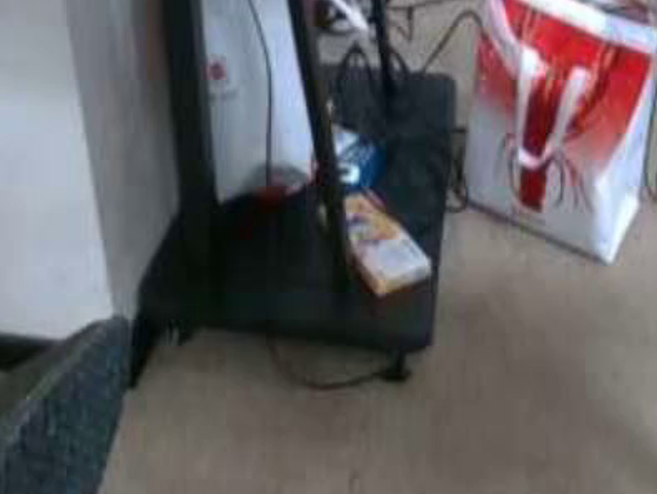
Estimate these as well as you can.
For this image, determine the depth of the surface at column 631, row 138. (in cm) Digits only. 129.5
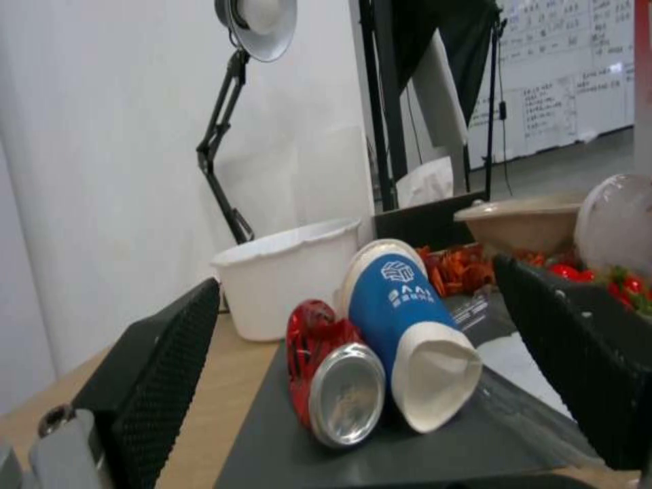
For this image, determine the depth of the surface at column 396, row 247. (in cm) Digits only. 30.0
